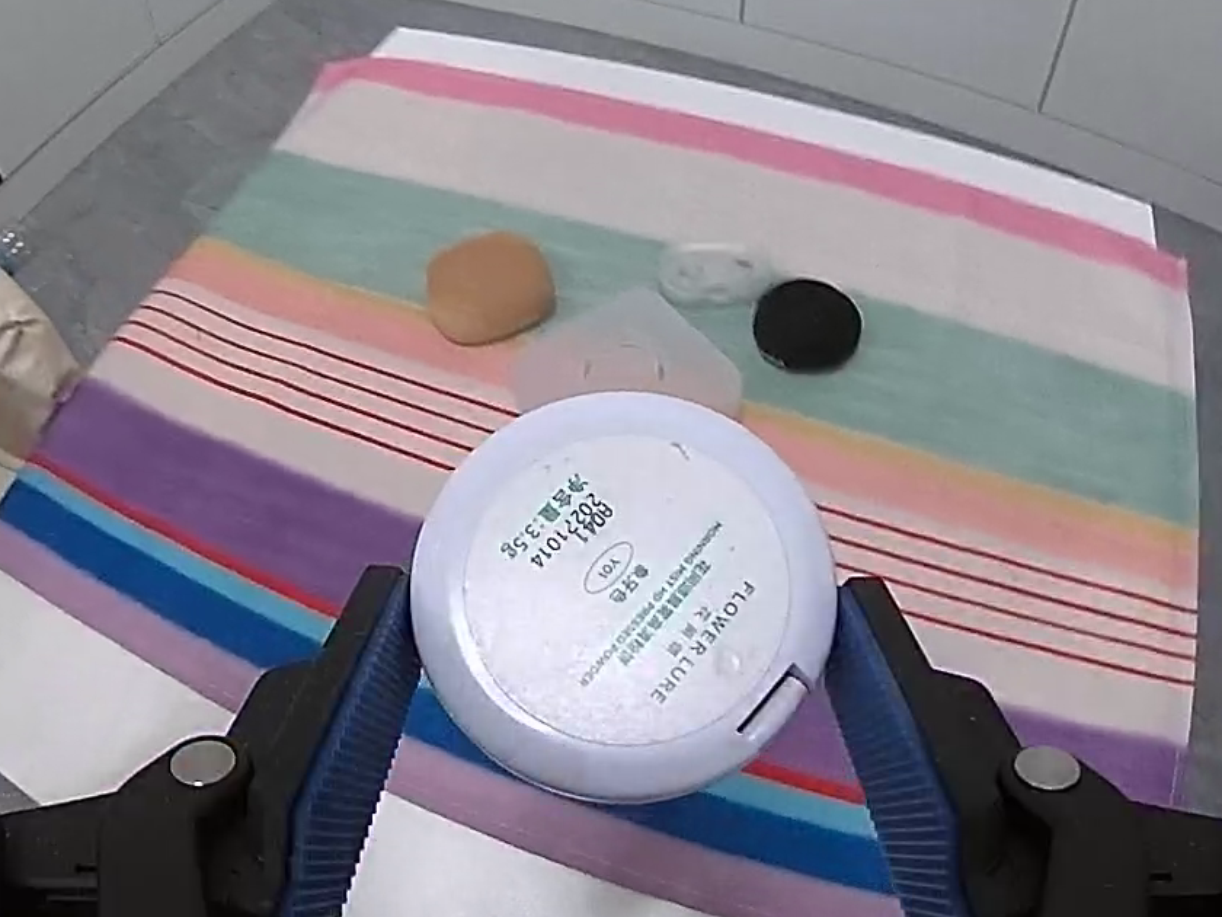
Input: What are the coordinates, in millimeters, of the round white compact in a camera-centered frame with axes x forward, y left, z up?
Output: (111, -1, -29)
